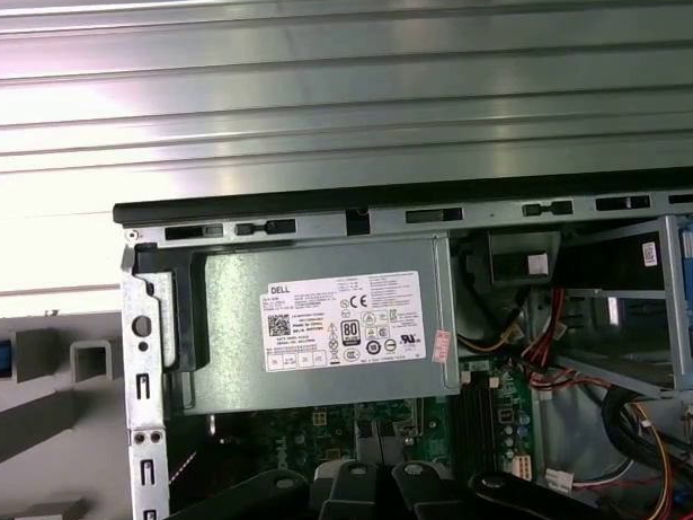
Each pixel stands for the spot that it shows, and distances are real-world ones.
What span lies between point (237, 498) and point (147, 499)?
0.433 ft

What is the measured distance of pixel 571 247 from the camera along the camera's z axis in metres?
0.310

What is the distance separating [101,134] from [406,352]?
32.6 cm

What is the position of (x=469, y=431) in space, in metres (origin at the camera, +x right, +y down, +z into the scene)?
(0.097, 0.135, 0.347)

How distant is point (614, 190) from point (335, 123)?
0.774ft

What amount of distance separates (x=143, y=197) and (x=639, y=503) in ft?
1.590

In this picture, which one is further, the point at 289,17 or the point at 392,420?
the point at 289,17

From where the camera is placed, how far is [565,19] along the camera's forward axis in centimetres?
39.4

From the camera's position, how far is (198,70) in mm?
385

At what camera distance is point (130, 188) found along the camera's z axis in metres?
0.377

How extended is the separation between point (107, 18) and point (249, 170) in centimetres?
18.2

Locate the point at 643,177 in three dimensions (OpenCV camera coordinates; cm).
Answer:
(14.3, -4.0, 21.2)

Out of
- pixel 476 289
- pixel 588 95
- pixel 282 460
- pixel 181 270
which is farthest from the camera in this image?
pixel 588 95

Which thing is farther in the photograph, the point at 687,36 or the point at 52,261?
the point at 687,36

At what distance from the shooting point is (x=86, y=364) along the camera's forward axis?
0.333 meters

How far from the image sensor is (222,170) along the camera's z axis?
380mm

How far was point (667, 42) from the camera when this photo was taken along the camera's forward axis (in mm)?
396

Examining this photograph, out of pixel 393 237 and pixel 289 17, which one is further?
pixel 289 17

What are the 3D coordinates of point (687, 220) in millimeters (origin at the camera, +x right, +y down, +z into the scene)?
(169, -19, 217)

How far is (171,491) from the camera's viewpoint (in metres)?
0.197

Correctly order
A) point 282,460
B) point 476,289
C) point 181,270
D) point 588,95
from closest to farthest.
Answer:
1. point 181,270
2. point 282,460
3. point 476,289
4. point 588,95

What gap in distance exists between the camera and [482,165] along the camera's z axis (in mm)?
385

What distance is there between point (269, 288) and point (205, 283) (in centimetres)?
3.1
